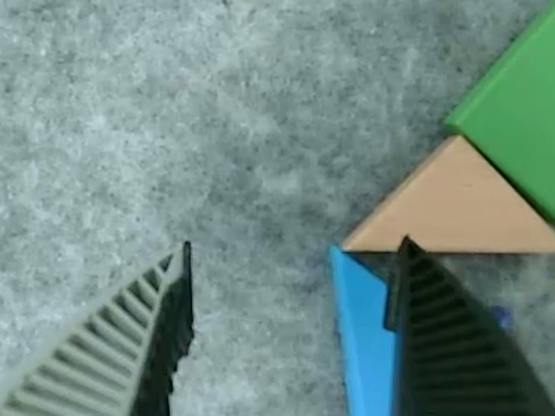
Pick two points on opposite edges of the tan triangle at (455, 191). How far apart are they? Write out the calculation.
Real span ≈ 2.4 cm
Endpoints: (455, 251), (456, 135)
Span in the image = √((456 - 455)² + (251 - 135)²) = 116 px
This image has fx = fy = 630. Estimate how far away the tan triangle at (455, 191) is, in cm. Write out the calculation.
Distance = focal length · real span / span in the image = 630 · 2.4 / 116 = 13.0 cm
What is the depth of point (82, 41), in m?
0.136
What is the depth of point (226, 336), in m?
0.141
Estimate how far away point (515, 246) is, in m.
0.129
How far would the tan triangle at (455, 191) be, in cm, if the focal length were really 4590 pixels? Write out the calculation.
Distance = focal length · real span / span in the image = 4590 · 2.4 / 116 = 95.0 cm
